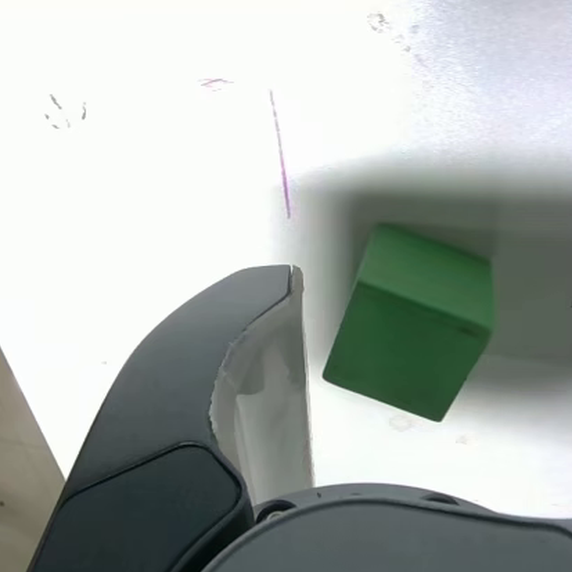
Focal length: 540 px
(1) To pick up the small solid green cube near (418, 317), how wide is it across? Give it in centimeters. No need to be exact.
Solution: The small solid green cube near (418, 317): about 4 centimeters.
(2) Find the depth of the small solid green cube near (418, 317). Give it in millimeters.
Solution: That's 150 millimeters.
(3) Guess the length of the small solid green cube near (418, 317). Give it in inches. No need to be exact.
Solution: That's around 2 inches.
